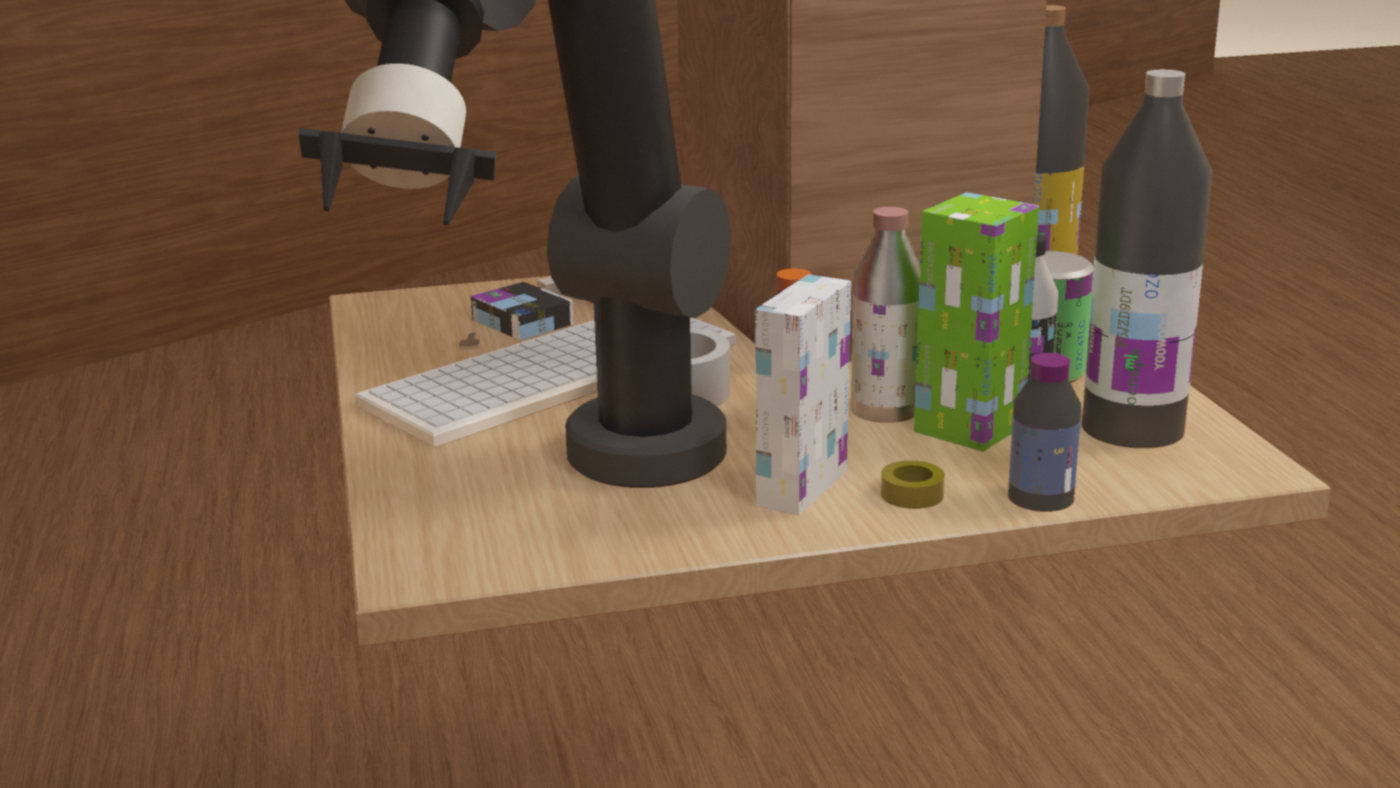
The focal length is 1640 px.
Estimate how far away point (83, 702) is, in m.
2.372
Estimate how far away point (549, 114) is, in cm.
427.3
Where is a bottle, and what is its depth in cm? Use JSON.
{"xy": [885, 323], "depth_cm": 141.7}
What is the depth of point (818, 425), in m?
1.290
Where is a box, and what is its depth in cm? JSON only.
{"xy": [802, 392], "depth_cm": 125.1}
